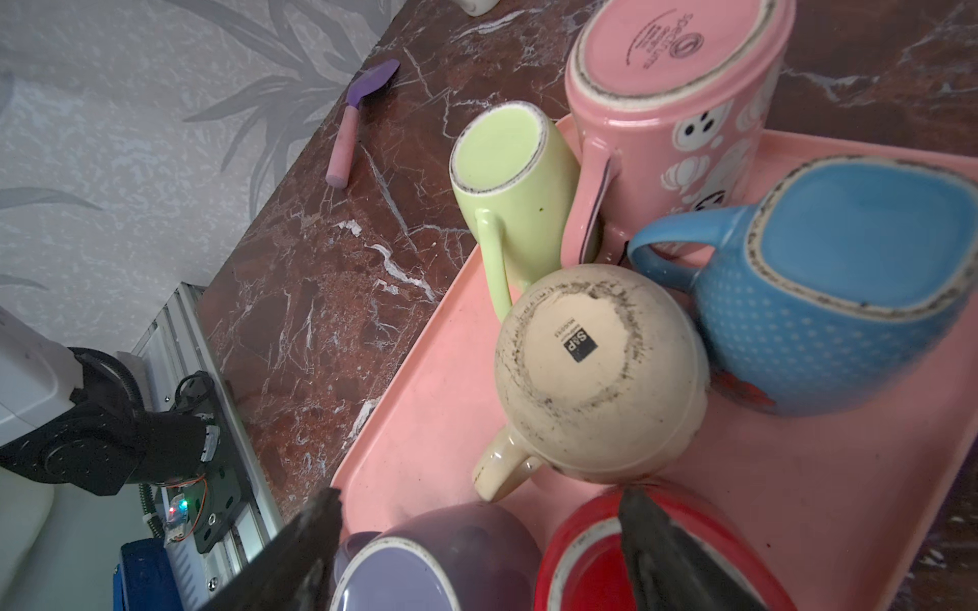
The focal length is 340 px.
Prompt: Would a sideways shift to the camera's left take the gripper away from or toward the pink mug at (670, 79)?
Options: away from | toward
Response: away from

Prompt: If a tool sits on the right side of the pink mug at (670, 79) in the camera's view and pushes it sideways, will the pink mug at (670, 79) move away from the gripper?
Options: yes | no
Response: no

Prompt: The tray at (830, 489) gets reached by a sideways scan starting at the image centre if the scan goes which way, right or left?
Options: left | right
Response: right

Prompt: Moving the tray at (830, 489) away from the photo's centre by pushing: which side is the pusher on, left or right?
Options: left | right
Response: left

